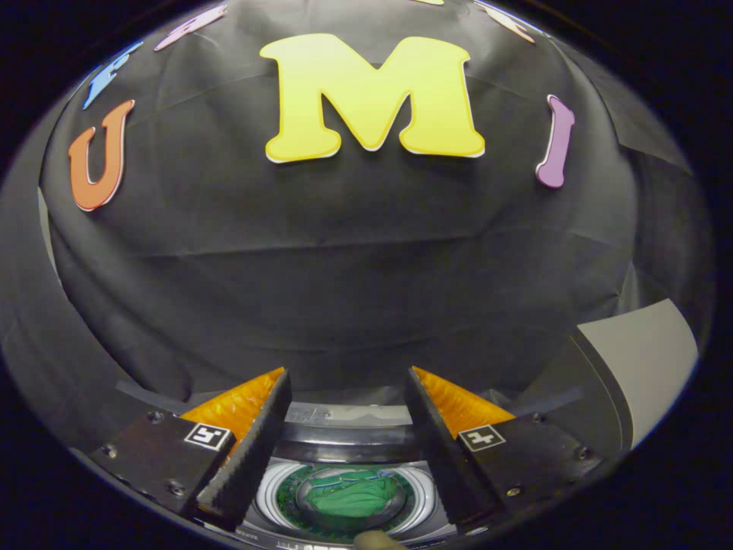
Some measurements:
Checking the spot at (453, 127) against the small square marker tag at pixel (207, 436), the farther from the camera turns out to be the spot at (453, 127).
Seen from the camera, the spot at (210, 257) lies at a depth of 0.430 metres.
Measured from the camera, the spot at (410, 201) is 0.416 metres away.
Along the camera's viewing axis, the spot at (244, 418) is 0.080 metres out.
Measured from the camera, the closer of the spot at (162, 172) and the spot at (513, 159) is the spot at (162, 172).
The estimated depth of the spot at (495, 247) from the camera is 0.500 metres.
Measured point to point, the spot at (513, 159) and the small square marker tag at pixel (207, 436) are 0.591 metres apart.
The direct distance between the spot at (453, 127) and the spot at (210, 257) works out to 0.545 metres.
